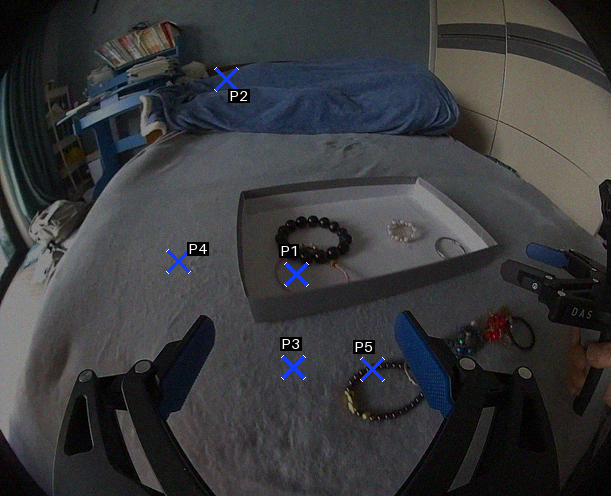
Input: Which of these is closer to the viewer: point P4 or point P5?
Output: point P5
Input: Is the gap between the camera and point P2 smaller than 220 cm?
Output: yep
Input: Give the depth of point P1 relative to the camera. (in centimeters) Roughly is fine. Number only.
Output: 24
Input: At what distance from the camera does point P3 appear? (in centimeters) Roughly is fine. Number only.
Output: 16
